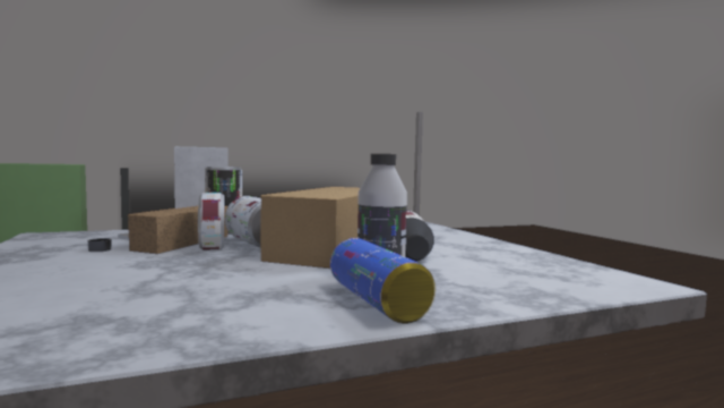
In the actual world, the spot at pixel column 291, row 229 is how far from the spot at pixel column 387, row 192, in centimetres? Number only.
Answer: 15.3
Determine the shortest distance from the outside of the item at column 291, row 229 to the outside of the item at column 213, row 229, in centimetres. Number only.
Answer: 7.4
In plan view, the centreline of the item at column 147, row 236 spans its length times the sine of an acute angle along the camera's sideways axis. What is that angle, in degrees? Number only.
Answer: 18
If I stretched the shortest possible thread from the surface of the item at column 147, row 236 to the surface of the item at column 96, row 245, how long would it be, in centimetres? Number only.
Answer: 2.9
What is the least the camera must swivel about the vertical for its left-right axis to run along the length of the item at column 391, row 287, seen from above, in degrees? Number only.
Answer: 67
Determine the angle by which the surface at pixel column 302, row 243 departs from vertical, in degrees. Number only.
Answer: 0
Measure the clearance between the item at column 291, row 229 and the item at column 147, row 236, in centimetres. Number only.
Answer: 15.6
